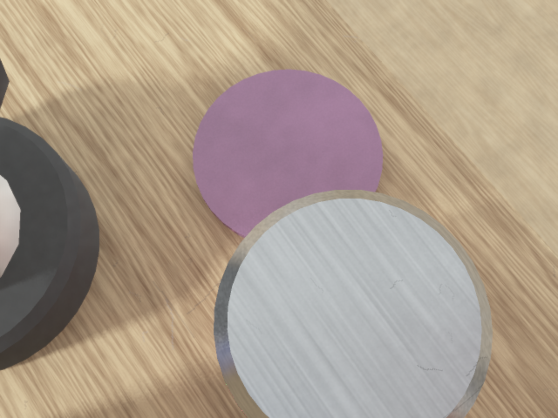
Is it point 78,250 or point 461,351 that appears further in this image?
point 78,250

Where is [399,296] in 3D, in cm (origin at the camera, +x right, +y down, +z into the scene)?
(3.2, 2.3, 16.8)

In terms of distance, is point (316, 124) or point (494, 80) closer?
point (316, 124)

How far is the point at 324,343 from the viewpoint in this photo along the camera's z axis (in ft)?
0.540

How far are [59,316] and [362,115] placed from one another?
16.0 cm

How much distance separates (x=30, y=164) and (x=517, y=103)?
1179mm

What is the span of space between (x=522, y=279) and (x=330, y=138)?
0.346 feet

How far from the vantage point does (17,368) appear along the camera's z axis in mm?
271

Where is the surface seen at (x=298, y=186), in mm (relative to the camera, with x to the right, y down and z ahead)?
(9, -10, 290)

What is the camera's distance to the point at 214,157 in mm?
294

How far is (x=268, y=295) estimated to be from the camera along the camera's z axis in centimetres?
16.8

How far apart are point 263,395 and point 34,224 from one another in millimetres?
137

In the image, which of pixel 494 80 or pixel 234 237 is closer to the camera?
pixel 234 237

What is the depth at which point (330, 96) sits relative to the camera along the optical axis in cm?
30.3

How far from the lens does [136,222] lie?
290mm

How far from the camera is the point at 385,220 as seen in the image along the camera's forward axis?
17.4 cm

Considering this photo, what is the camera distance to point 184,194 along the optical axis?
0.293 metres
